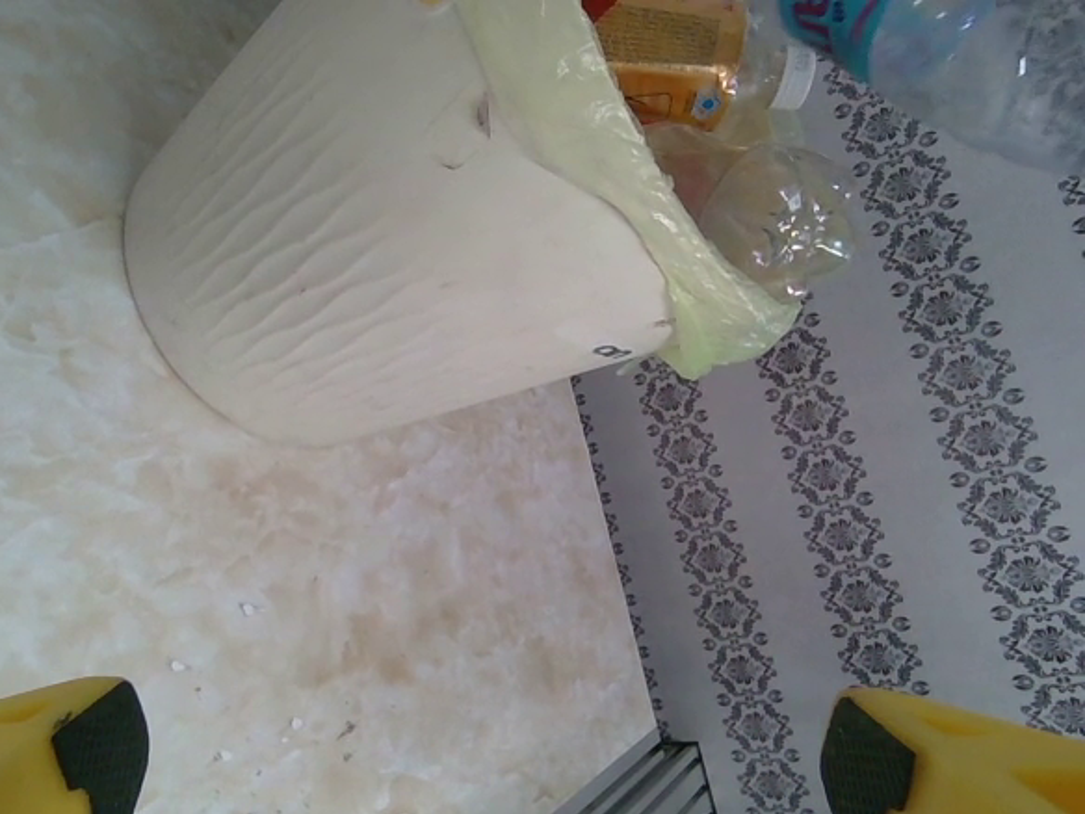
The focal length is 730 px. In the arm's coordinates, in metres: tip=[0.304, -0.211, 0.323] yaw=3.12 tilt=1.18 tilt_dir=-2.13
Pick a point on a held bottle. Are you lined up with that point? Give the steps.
Held bottle: pixel (937, 45)
Where the gripper would land if lowered vertically: left of the image
Offset right in the image ≈ 0.134 m
Offset up in the image ≈ 0.216 m
Image right, in the arm's axes = (cos(yaw), sin(yaw)) = (cos(3.12), sin(3.12)) = (-1.000, 0.022)
Image up, in the arm's axes = (-sin(yaw), cos(yaw)) = (-0.022, -1.000)
Move = offset right · image right + offset up · image up = 0.134 · (-1.000, 0.022) + 0.216 · (-0.022, -1.000) = (-0.139, -0.213) m
Target = tip + move = (0.304, -0.211) + (-0.139, -0.213) = (0.165, -0.424) m
Distance to move = √((-0.139)² + (-0.213)²) = 0.254 m
Lined up (within 0.02 m)? 0.254 ≥ 0.02, so no
